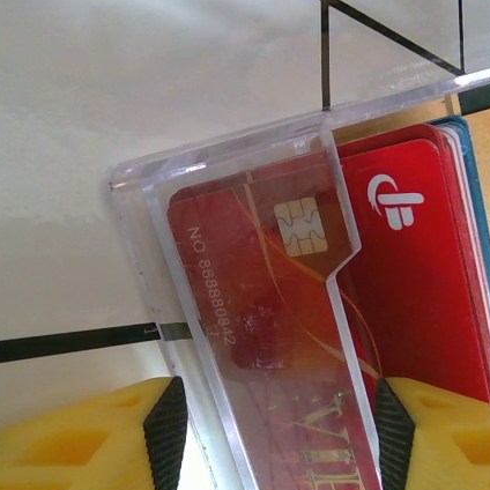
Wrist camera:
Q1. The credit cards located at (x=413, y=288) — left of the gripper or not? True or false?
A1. False.

